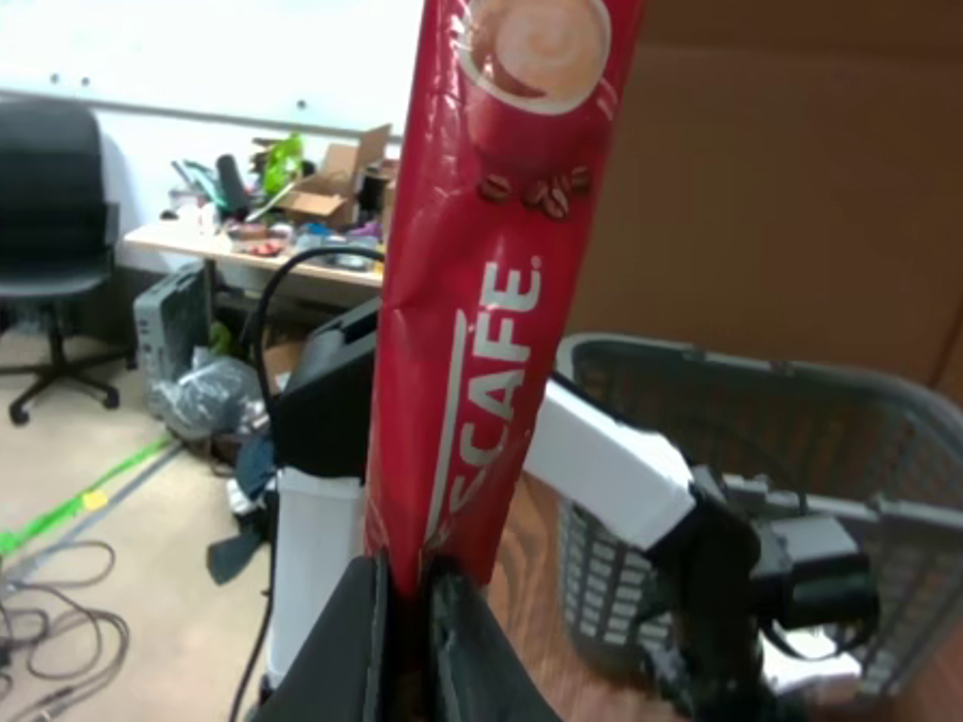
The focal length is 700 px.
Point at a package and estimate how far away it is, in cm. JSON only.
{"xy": [534, 9], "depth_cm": 7.9}
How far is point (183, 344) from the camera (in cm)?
230.9
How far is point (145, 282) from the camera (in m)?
2.634
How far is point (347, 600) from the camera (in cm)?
7.8
